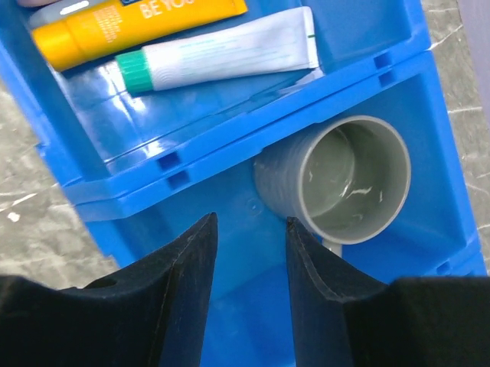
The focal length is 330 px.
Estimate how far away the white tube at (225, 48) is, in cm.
26.3
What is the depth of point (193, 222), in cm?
28.6
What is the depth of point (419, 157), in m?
0.24
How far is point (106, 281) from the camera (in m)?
0.08
